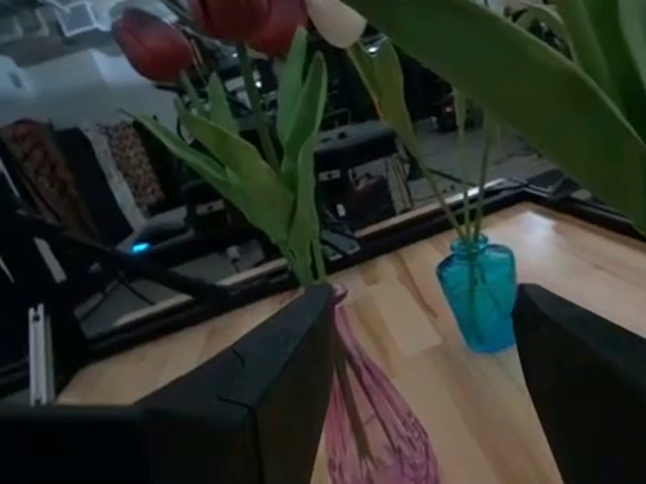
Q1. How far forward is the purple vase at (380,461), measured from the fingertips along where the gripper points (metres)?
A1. 0.147 metres

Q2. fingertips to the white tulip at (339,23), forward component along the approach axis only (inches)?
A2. 9.6 inches

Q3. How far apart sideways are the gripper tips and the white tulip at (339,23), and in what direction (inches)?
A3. 1.5 inches to the left

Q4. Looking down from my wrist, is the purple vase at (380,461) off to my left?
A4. Yes

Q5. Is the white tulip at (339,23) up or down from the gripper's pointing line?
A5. Up

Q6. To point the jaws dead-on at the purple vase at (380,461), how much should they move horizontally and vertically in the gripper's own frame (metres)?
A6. 0.012 metres to the left / 0.200 metres down

